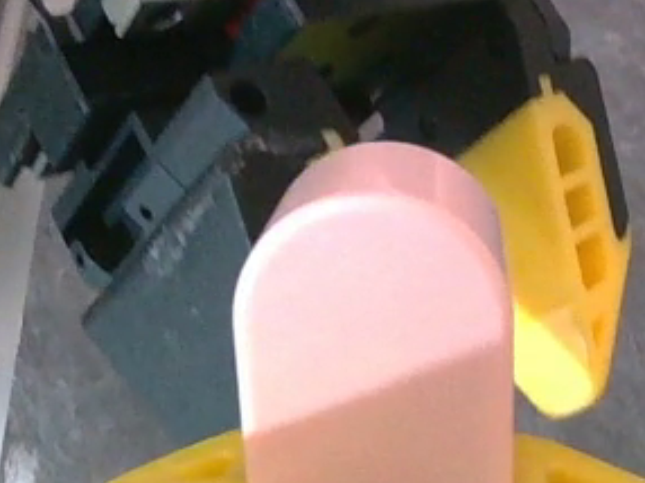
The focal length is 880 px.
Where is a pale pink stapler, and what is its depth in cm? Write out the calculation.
Position in the image: (366, 341)
Edge pixels: (242, 422), (513, 422)
Size in the image = 513 - 242 = 271 px
True size: about 2.1 cm
Distance from the camera = focal length * true size / size in the image = 880 * 2.1 / 271 = 6.8 cm
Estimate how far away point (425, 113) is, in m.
0.19
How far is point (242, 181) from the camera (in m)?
0.12
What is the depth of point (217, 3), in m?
0.14
